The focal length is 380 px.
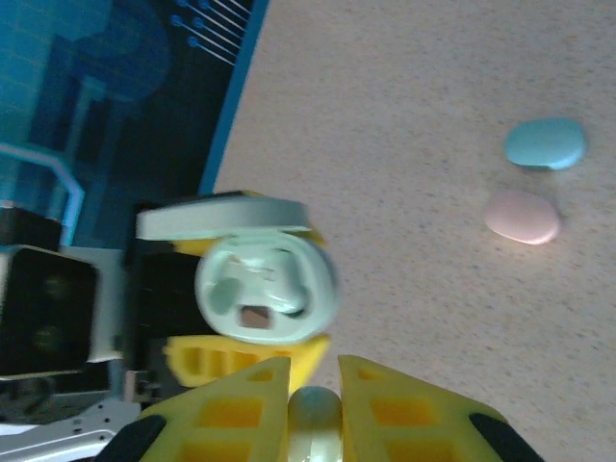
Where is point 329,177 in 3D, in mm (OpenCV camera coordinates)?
(28, -78, 516)

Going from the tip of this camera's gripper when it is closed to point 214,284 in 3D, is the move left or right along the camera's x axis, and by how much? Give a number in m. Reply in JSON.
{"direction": "left", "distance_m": 0.039}

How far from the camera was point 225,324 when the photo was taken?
146 mm

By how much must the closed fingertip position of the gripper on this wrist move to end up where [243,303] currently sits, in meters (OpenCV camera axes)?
(-0.026, -0.009, 0.048)

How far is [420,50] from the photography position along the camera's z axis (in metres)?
0.448

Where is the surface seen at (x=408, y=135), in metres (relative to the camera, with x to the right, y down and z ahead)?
(0.115, -0.116, 0.437)

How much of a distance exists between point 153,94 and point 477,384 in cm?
69.3

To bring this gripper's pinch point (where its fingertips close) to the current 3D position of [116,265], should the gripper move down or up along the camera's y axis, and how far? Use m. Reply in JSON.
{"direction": "up", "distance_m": 0.020}

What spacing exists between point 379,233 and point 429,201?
0.069 metres

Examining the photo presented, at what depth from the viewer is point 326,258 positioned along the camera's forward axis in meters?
0.133

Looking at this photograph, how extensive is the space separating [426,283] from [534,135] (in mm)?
168

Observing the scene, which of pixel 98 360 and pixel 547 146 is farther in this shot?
pixel 547 146

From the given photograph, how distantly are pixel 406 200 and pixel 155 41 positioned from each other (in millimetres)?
557

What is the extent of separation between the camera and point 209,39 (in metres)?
0.736

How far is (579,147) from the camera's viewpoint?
0.296 metres

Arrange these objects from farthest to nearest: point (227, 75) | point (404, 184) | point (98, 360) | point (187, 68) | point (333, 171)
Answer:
point (227, 75) > point (187, 68) > point (333, 171) > point (404, 184) > point (98, 360)

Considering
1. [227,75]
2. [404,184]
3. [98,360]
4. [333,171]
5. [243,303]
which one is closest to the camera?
[243,303]

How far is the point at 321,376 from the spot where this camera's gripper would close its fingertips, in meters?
0.395

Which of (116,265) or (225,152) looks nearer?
(116,265)

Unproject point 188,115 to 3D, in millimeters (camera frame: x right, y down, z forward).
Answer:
(-241, -238, 745)

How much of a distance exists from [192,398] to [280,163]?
0.550 metres

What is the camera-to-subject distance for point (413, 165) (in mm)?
426

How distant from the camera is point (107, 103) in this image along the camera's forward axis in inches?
25.63

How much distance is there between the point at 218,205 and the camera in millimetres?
109

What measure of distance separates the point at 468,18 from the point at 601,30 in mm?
133

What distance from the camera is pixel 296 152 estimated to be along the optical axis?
0.576m

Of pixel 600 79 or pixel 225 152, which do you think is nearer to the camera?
pixel 600 79
